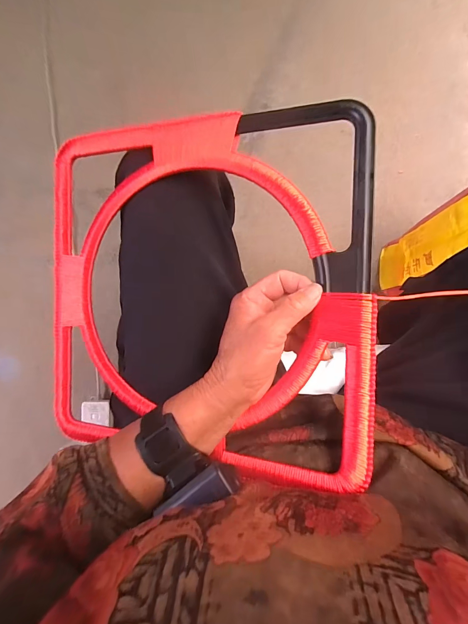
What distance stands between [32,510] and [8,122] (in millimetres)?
1150

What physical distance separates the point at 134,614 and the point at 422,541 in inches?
6.51

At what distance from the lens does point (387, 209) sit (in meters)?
0.86

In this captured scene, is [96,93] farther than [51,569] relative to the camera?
Yes

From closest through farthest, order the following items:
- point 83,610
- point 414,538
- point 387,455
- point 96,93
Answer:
point 83,610
point 414,538
point 387,455
point 96,93

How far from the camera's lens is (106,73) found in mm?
969

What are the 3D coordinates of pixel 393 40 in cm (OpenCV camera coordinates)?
(43.1, -73.3, 83.3)

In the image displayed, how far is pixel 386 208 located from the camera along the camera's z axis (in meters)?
0.86

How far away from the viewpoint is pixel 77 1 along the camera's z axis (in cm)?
90.6

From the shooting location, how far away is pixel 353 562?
0.573ft

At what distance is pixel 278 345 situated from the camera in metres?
0.25

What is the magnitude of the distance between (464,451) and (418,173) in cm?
77.9

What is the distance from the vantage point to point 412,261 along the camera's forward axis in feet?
2.21

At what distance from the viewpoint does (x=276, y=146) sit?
33.07 inches

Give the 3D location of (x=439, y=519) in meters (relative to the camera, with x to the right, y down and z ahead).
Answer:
(0.139, 0.141, 0.210)

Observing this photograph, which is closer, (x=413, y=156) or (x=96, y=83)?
(x=413, y=156)

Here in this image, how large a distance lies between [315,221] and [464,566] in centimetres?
24.5

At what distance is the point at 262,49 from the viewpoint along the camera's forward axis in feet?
3.03

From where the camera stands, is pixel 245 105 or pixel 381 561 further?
pixel 245 105

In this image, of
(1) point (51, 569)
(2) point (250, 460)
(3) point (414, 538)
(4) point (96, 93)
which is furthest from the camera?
(4) point (96, 93)

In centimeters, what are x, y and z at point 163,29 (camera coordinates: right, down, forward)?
(-23.1, -92.1, 100.5)

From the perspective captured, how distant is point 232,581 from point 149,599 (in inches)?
1.67

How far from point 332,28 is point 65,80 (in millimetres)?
795
